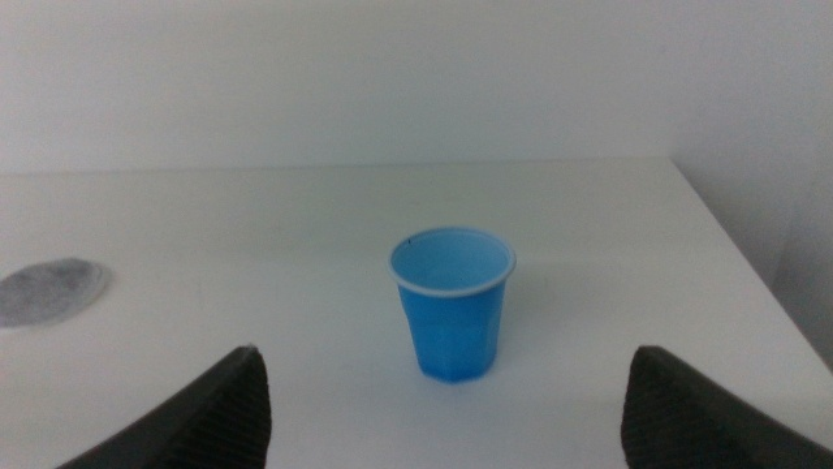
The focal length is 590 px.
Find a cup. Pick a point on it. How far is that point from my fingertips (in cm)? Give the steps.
Where the fingertips would meet: pixel (444, 396), depth ≈ 11.9 cm
Cup: pixel (452, 261), depth ≈ 35.4 cm
Ahead = object depth - fingertip depth = 35.4 - 11.9 = 23.5 cm
Right of the fingertips ≈ 1.9 cm
Down from the fingertips ≈ -1.8 cm
Distance = √(ahead² + right² + down²) = √(23.5² + 1.9² + (-1.8)²) = 23.6 cm
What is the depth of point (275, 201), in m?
0.592
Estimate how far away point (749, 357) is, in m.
0.353
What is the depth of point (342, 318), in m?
0.408
